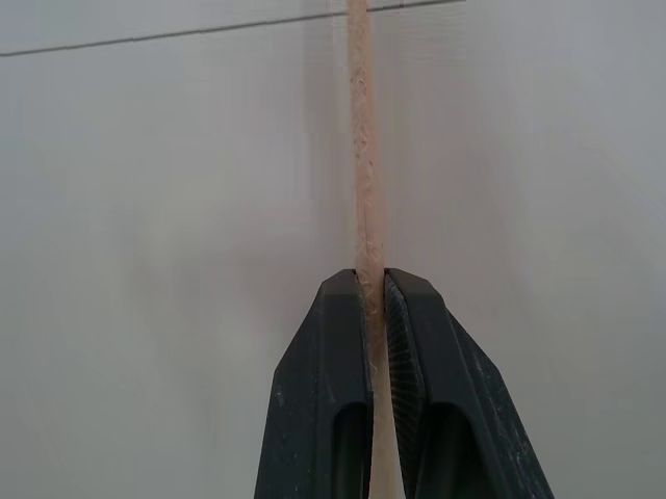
[INFO] depth to point [224, 350]: 12.0 cm
[INFO] depth to point [203, 204]: 12.3 cm
[INFO] further back: point [230, 416] or point [304, 388]: Point [230, 416]
[INFO] estimated 3D distance, point [304, 388] to point [181, 227]: 7.8 cm
[INFO] point [181, 227] distance from lens: 12.3 cm
[INFO] point [246, 286] range from camera: 12.0 cm
